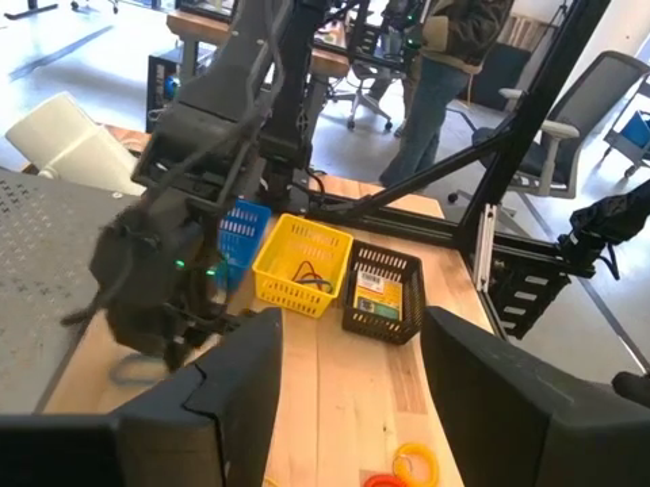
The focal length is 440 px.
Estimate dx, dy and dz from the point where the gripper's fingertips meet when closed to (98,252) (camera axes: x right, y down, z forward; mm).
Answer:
(-167, -14, 194)

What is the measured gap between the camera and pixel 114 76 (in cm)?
326.7

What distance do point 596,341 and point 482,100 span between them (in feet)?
10.577

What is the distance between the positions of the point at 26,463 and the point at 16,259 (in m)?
0.371

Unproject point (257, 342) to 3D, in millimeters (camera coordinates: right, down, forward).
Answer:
(-13, 19, 82)

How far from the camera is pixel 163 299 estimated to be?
317 mm

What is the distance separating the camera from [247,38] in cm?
37.5

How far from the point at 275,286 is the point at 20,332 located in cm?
30.8

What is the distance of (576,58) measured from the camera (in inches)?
24.09

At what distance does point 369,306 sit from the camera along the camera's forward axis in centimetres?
61.2

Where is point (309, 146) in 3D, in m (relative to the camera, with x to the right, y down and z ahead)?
(-0.026, -0.156, 0.709)

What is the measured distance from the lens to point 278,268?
64.8 cm

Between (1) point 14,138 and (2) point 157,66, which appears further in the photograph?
(2) point 157,66

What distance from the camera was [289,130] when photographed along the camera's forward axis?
0.654 m

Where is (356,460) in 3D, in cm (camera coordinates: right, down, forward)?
(3.2, 22.1, 44.2)

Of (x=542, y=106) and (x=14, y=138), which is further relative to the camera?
(x=542, y=106)

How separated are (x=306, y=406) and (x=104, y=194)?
306 mm

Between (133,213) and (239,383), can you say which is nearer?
(239,383)

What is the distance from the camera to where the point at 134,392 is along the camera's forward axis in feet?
1.432

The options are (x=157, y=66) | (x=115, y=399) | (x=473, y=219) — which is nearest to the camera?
(x=115, y=399)

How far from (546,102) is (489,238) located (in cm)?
23.7

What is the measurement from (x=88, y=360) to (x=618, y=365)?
237.9 centimetres

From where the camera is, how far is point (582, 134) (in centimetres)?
217.9

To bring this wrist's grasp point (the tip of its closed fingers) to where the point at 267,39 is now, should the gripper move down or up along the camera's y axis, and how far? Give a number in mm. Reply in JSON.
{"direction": "up", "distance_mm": 196}

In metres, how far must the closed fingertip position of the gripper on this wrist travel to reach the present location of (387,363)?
0.474

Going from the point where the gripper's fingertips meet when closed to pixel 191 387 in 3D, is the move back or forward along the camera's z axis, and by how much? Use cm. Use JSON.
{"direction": "back", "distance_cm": 4.5}

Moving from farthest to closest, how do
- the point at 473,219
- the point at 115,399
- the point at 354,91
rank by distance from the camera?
the point at 354,91, the point at 473,219, the point at 115,399
